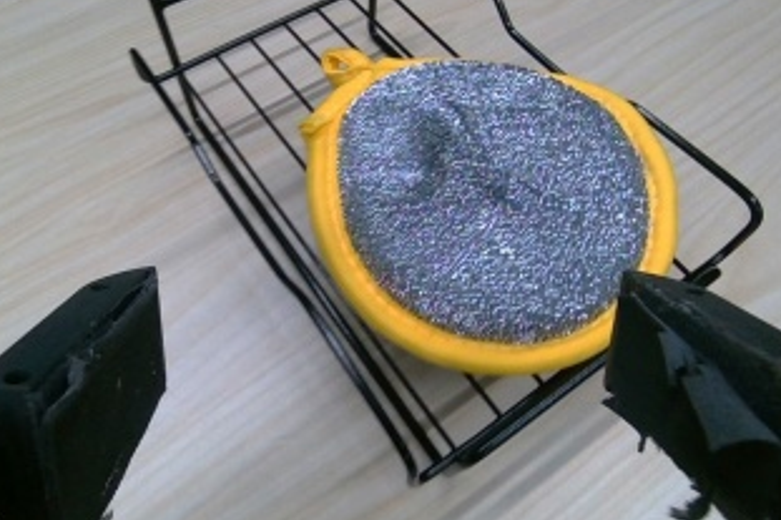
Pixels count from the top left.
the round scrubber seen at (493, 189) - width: 116 millimeters
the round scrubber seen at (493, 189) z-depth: 173 millimeters
